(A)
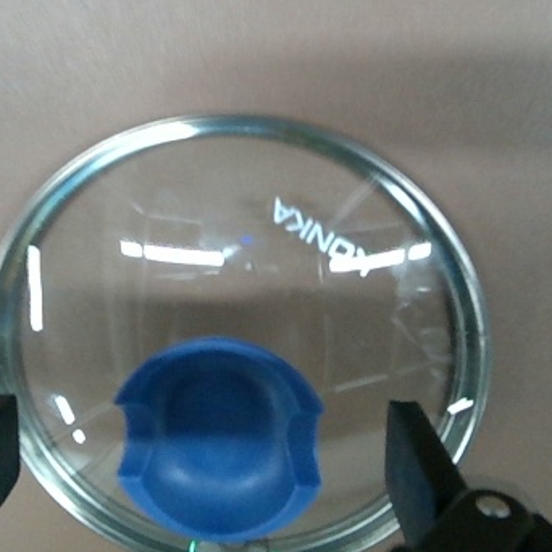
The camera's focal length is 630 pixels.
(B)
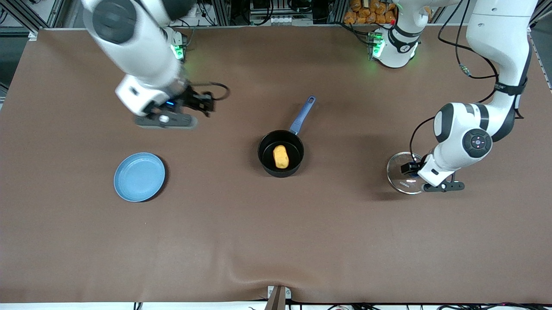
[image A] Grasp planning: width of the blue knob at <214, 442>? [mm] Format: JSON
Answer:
{"result_mm": 53}
